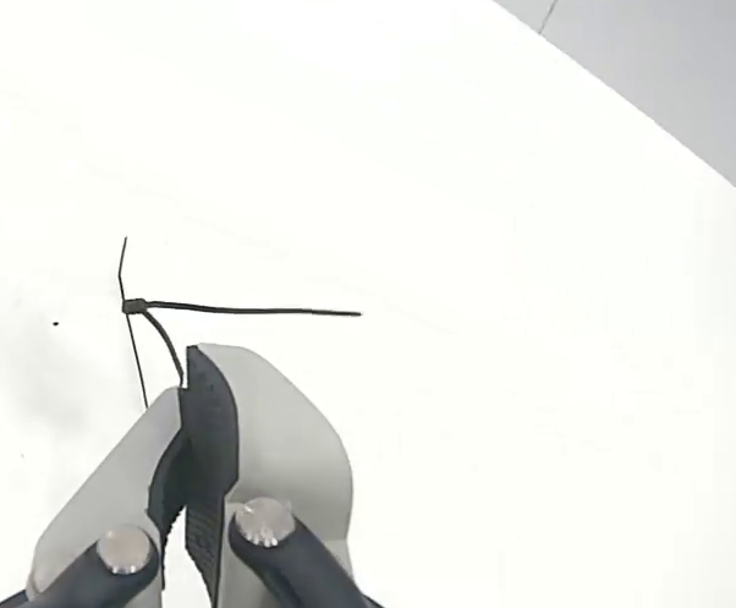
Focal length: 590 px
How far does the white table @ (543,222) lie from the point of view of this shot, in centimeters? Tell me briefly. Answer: It's about 36.2cm away.
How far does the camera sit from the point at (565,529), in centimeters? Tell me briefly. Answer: 31.2cm from the camera.
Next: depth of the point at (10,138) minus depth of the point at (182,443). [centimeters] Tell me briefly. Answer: Looks like 15.3cm.
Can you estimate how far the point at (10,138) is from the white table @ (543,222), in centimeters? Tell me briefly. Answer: Somewhere around 28.2cm.
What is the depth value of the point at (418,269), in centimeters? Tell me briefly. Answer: Its depth is about 32.1cm.
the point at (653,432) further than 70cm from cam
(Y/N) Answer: N.
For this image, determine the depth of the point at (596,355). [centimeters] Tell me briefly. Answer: The depth is 35.0cm.
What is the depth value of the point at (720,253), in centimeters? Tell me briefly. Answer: 40.9cm from the camera.
